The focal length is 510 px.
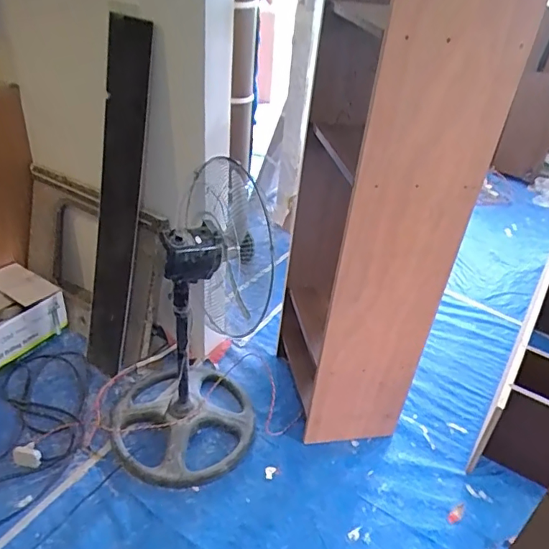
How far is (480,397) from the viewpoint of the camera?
1.99 meters

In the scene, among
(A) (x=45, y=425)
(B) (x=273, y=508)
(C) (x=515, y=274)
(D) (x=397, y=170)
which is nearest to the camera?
(D) (x=397, y=170)

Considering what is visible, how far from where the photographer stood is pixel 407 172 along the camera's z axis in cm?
117.7

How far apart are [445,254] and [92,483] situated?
123.6cm

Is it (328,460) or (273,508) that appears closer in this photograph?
(273,508)

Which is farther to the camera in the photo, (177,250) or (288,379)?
(288,379)

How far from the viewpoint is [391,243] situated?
4.282 feet

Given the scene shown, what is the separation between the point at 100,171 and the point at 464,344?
1627mm

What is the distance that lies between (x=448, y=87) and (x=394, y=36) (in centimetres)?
16.7

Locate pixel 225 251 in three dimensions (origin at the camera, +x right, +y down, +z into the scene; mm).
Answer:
(-130, -60, 1350)

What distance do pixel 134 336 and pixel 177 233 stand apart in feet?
2.30

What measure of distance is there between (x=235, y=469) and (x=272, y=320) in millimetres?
718

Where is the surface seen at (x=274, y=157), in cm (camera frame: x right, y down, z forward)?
(0.2, -66.8, 291.1)

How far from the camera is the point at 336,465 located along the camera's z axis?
1.68 meters

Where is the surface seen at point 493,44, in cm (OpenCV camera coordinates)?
(44.2, -46.4, 103.3)

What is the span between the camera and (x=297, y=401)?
6.252ft

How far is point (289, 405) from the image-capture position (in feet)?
6.11

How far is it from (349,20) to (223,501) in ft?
4.58

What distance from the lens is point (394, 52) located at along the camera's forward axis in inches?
39.97

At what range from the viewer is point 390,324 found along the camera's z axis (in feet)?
4.85

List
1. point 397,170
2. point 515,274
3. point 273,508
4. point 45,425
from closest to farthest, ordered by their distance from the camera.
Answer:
point 397,170 < point 273,508 < point 45,425 < point 515,274

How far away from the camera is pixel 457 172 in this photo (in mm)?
1201

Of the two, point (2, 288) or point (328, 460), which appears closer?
point (328, 460)
